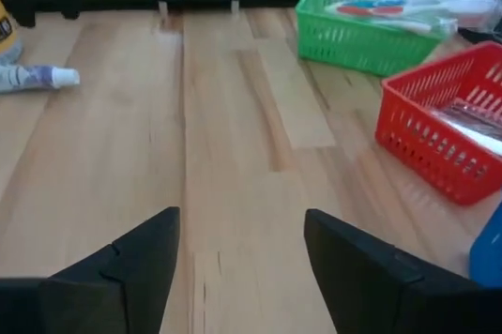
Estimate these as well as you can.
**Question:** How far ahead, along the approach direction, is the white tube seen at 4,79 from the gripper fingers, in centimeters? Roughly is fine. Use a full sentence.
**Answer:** The forward distance from the fingertips along the gripper's axis to the white tube seen at 4,79 is 22 cm.

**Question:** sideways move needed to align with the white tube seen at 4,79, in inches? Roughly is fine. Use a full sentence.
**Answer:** Lining my fingers up with the white tube seen at 4,79 takes a sideways move of 9 in to the left.

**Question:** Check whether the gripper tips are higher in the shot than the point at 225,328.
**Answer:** Yes.

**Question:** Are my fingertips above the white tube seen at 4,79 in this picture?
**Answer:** No.

